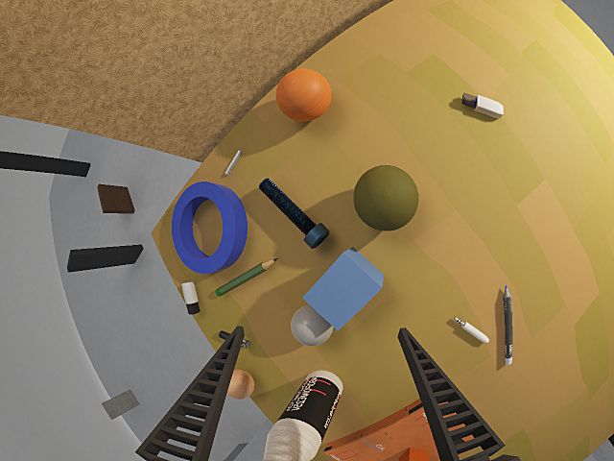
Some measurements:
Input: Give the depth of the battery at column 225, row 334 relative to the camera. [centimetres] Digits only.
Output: 28.5
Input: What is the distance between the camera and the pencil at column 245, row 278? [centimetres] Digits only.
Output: 26.9
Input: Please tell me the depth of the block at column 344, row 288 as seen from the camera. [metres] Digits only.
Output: 0.188
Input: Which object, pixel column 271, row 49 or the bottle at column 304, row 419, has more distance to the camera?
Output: pixel column 271, row 49
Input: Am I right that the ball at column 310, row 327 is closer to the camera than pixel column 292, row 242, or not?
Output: Yes
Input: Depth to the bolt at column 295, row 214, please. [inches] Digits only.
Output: 9.3
